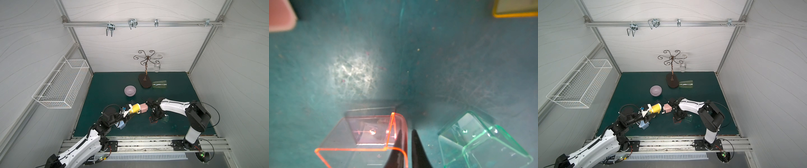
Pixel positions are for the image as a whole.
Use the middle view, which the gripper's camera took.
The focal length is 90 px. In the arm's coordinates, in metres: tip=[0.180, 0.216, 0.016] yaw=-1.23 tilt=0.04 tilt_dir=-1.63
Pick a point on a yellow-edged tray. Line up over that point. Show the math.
Yellow-edged tray: pixel (515, 8)
Spot straight below the gripper: (406, 130)
Error right in the picture ~ 0.063 m
Error up in the picture ~ 0.099 m
Picture right, in the arm's axes = (cos(yaw), sin(yaw)) = (cos(-1.23), sin(-1.23)) = (0.334, -0.942)
Picture up, in the arm's axes = (-sin(yaw), cos(yaw)) = (0.942, 0.334)
Move = error right * picture right + error up * picture up = 0.063 * (0.334, -0.942) + 0.099 * (0.942, 0.334) = (0.114, -0.026) m
Goal = tip + move = (0.180, 0.216) + (0.114, -0.026) = (0.294, 0.190) m
Distance to move = sqrt(0.114**2 + (-0.026)**2) = 0.117 m
Lined up to begin with (within 0.02 m)? 0.117 >= 0.02, so no
